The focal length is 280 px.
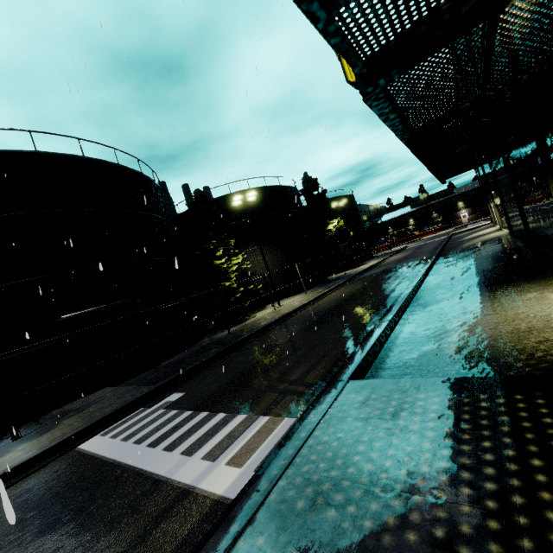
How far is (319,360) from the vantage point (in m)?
8.34

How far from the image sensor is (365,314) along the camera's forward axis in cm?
1212

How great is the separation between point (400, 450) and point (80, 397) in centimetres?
1468

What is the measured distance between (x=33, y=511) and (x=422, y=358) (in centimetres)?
878

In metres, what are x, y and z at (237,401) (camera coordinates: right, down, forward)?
(-1.04, 3.32, 7.34)

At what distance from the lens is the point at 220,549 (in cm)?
293

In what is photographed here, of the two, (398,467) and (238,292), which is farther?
(238,292)

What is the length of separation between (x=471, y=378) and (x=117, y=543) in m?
5.84

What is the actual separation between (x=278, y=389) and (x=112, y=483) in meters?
3.90

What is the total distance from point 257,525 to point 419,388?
3.24 meters

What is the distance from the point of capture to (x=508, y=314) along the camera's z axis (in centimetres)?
696

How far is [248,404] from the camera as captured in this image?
6914mm

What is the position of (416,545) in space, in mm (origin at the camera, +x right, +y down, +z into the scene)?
(1213, 2340, 2404)

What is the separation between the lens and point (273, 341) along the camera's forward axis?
12602 mm

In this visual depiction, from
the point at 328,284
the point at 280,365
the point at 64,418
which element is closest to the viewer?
the point at 280,365

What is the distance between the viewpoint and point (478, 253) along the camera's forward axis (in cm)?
1777

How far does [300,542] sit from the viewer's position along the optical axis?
2766mm

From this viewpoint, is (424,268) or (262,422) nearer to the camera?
(262,422)

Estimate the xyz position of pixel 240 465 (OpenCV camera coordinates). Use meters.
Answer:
(-0.61, 3.20, 4.68)

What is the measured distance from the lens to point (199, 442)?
5.86 metres

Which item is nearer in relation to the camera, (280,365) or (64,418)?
(280,365)

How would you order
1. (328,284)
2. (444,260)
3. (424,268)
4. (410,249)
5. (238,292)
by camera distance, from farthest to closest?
(410,249) → (328,284) → (238,292) → (444,260) → (424,268)

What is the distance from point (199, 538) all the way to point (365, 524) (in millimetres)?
2199
